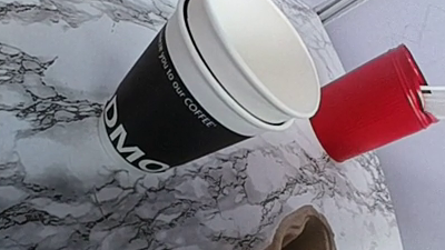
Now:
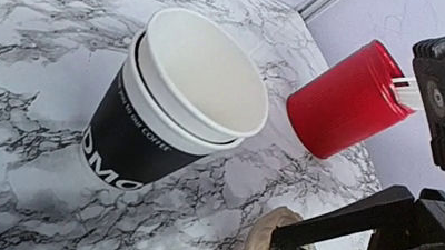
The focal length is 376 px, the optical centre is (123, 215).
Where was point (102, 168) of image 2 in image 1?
[126, 144]
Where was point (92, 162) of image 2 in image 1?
[114, 137]
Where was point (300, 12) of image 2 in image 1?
[319, 14]
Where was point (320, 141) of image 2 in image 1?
[341, 143]
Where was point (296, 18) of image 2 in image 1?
[315, 18]
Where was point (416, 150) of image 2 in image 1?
[427, 162]
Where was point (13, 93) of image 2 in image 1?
[29, 55]
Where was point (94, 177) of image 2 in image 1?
[113, 155]
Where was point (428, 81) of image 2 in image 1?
moved
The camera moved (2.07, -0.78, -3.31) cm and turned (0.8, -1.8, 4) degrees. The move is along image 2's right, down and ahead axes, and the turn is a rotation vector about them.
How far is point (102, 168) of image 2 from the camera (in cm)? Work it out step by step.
In image 1: (126, 144)
Lens distortion: small
With the camera's turn undone = (126, 144) rotated by (-0.8, 1.8, -4) degrees = (133, 149)
Parallax in x = 133 − 102 = 31 px
Pixels from centre = 133 − 123 = 10 px
Depth = (focal length × move right − pixels from centre × move ahead) / parallax = (376 × 2.07 − 10 × (-3.31)) / 31 = (778.32 − (-33.1)) / 31 = 811.42 / 31 = 26.2 cm
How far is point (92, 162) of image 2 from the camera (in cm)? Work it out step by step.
In image 1: (114, 137)
Lens distortion: small
With the camera's turn undone = (114, 137) rotated by (-0.8, 1.8, -4) degrees = (121, 143)
Parallax in x = 121 − 92 = 29 px
Pixels from centre = 121 − 123 = -2 px
Depth = (focal length × move right − pixels from centre × move ahead) / parallax = (376 × 2.07 − (-2) × (-3.31)) / 29 = (778.32 − 6.62) / 29 = 771.7 / 29 = 26.6 cm
